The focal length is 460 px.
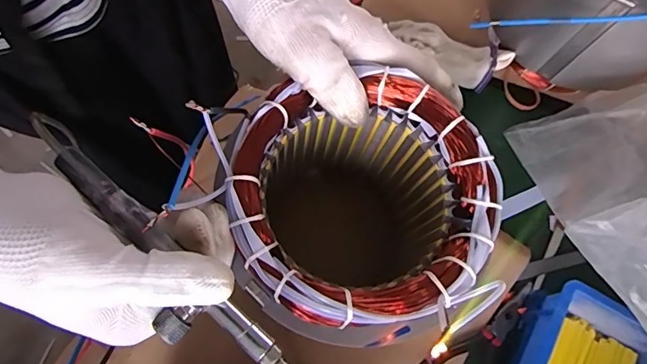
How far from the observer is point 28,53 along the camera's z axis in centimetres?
37.6

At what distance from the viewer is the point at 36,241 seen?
164mm

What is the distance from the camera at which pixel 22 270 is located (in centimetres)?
16.1

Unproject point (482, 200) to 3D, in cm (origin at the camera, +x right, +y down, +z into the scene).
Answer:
(7.7, 0.9, 23.6)

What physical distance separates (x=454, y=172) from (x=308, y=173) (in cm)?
16.3

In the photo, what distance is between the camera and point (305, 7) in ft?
0.76

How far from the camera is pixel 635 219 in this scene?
0.32 m

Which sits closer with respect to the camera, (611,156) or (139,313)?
(139,313)

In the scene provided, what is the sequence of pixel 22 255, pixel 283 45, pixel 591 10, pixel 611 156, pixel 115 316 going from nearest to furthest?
pixel 22 255 < pixel 115 316 < pixel 283 45 < pixel 591 10 < pixel 611 156

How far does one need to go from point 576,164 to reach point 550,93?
10.2cm

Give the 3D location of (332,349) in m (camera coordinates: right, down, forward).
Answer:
(0.005, 0.130, 0.358)

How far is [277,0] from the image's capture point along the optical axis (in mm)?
230

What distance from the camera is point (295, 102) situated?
0.828 ft

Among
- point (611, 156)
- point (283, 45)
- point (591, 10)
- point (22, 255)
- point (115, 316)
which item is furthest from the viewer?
point (611, 156)

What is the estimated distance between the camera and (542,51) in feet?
1.34

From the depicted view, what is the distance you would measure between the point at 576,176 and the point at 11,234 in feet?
1.22

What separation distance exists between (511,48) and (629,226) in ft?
0.58

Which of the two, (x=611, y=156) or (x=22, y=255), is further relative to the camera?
(x=611, y=156)

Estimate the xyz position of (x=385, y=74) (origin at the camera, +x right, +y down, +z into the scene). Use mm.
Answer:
(33, -58, 250)

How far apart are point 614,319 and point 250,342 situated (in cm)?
28.1

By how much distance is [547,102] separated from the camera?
449 millimetres

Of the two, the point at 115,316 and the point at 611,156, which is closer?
the point at 115,316

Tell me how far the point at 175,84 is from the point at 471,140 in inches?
24.15
